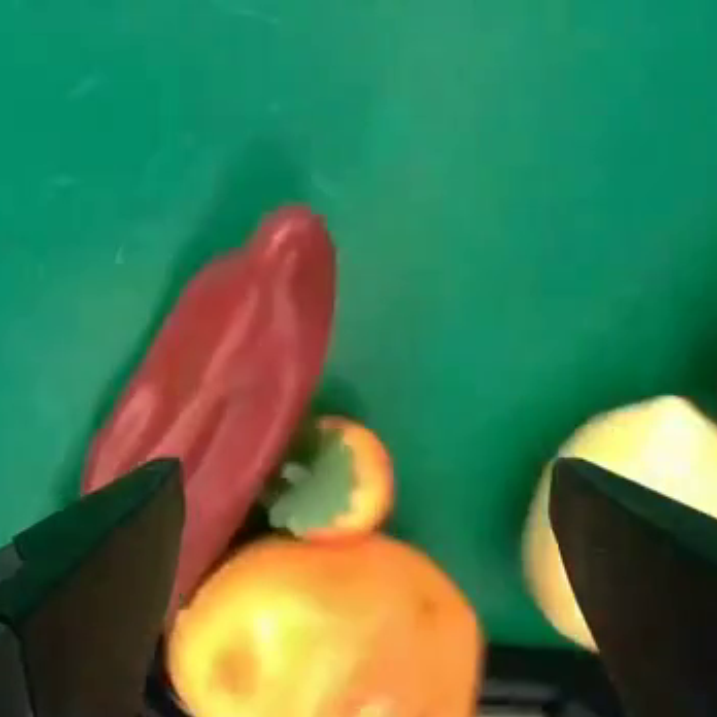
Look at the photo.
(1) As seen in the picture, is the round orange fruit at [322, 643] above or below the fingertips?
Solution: below
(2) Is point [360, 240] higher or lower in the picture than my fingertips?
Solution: higher
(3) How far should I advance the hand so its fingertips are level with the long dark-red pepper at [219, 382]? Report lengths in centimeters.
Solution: about 4.2 cm
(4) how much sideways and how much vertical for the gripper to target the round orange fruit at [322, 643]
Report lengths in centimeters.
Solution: left: 0.9 cm; down: 5.9 cm
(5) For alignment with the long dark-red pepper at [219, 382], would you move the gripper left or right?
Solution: left
